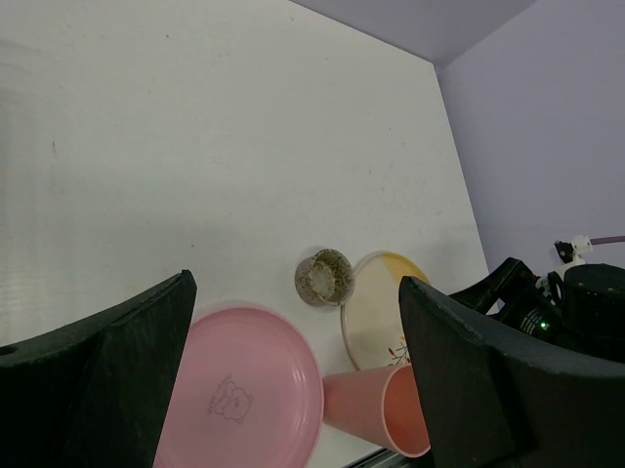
In this shot, which object is farther from the gripper's fingertips, the pink plate at (246, 407) or the cream-and-orange plate at (369, 316)?
the cream-and-orange plate
To get to the salmon-pink cup in this view, which way must the pink plate at (246, 407) slide, left or right?
right
do the fingertips undershoot the salmon-pink cup when the gripper goes 50 mm forward?
no
